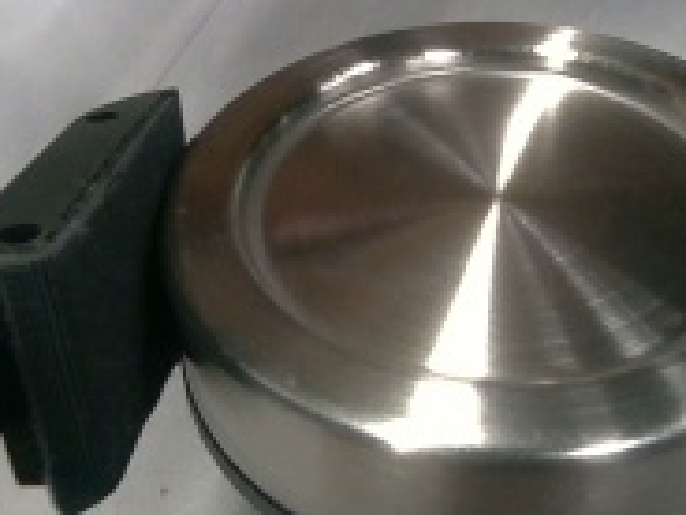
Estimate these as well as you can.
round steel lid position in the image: (497, 278)
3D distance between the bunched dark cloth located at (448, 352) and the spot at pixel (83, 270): no bunched dark cloth in this image
